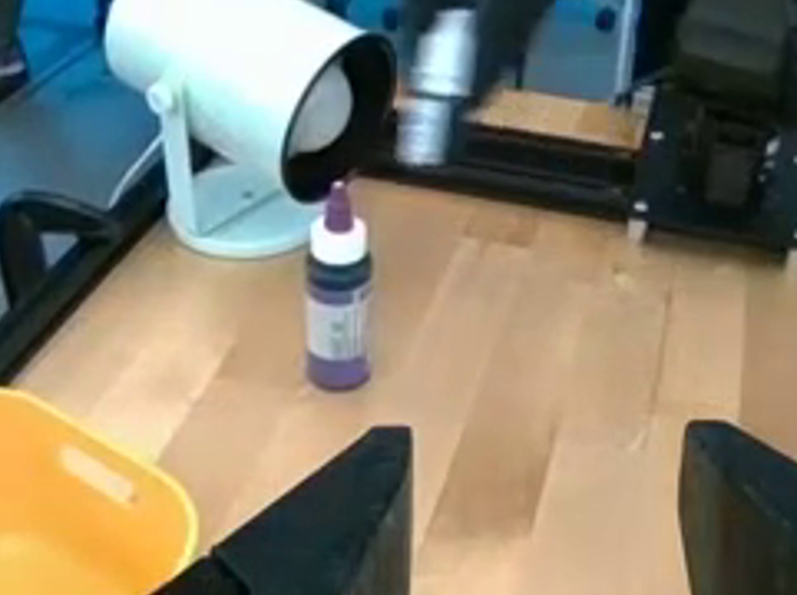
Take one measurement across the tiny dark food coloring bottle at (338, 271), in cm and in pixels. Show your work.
Real size ≈ 11.3 cm
Edge pixels: (338, 186), (338, 388)
Size in pixels = 388 - 186 = 202 px
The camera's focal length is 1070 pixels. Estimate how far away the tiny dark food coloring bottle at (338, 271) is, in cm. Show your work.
Distance from the camera = focal length · real size / size in pixels = 1070 · 11.3 / 202 = 59.9 cm
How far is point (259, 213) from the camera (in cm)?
71.9
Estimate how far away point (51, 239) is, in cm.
67.0
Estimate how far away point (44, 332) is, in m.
0.603
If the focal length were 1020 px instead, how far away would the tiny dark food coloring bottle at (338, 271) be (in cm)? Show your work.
Distance from the camera = focal length · real size / size in pixels = 1020 · 11.3 / 202 = 57.1 cm
